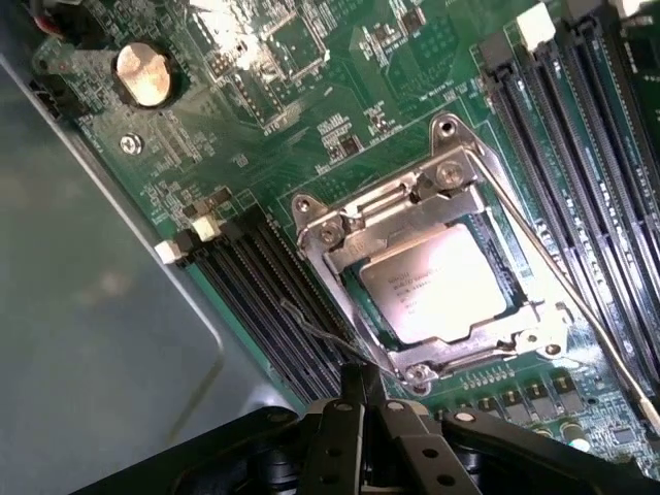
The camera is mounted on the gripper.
[request] If the cpu had been mistakenly moved to exactly where the coin battery near (x=141, y=74) is, which way would it need to go back in the image, right or left?
[reply] right
[request] At the same range, which of the coin battery near (x=141, y=74) or the cpu would return fewer points to a depth camera?
[reply] the coin battery
[request] If you spun the picture half a turn, which of the cpu or the coin battery near (x=141, y=74) would sit higher in the frame?
[reply] the cpu
[request] Set down on a tray, which would leave more free space on it, the coin battery near (x=141, y=74) or the cpu?
[reply] the coin battery
[request] Suppose the picture is spun 180°: on which side of the coin battery near (x=141, y=74) does the cpu land, left or right?
[reply] left
[request] If the screen darkens row by row starting at the bottom, which of the cpu or the coin battery near (x=141, y=74) goes dark first?
[reply] the cpu
